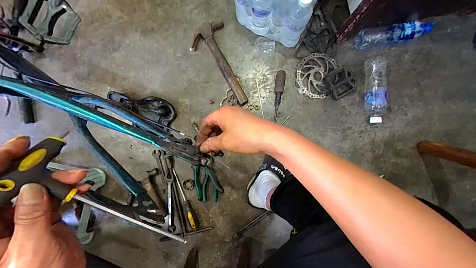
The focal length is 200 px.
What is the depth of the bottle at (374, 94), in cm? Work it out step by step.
Opposite edges: (375, 57), (376, 123)
Actual span parallel to the image plane ≈ 22.1 cm
Apparent span = sqrt((376 - 375)^2 + (123 - 57)^2) = 66 px
Distance from the camera = focal length * actual span / apparent span = 200 * 22.1 / 66 = 67.0 cm
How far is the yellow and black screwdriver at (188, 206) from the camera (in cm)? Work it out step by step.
Opposite edges: (173, 168), (196, 229)
Actual span parallel to the image plane ≈ 23.3 cm
Apparent span = sqrt((196 - 173)^2 + (229 - 168)^2) = 65 px
Distance from the camera = focal length * actual span / apparent span = 200 * 23.3 / 65 = 71.7 cm
